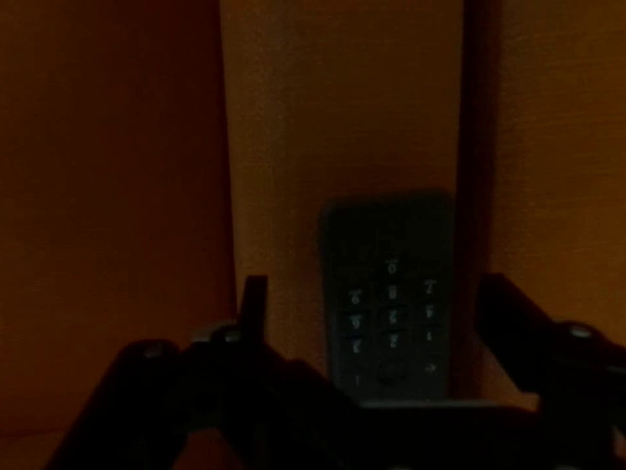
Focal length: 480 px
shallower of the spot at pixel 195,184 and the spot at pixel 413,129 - the spot at pixel 413,129
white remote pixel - no white remote in view
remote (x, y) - 390,228
